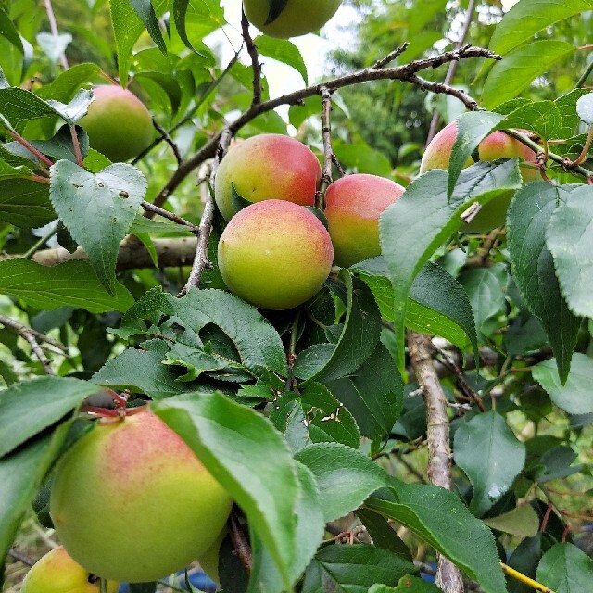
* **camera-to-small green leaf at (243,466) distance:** 22 cm
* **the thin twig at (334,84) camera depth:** 41 cm
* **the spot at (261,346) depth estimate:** 32 cm
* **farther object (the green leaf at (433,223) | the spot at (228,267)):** The spot at (228,267)
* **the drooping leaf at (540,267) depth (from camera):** 28 cm
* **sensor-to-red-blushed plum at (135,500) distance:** 25 cm
